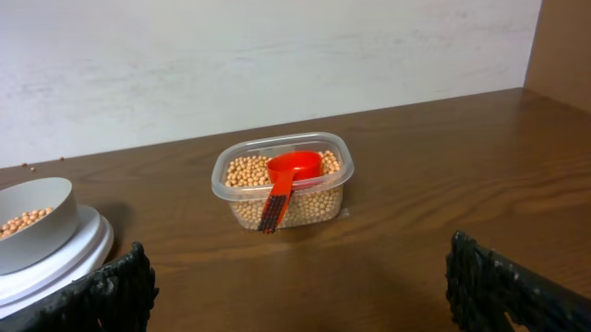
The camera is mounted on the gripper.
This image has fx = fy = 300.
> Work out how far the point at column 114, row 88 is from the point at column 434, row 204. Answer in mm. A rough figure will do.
567
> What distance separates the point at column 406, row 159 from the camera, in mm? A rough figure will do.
452
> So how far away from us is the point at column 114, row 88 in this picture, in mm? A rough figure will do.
551
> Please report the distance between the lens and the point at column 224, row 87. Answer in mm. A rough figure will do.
573
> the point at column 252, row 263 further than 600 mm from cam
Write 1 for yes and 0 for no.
0
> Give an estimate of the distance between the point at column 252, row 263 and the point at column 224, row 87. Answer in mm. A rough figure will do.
371
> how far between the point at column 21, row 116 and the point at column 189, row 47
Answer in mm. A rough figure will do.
349
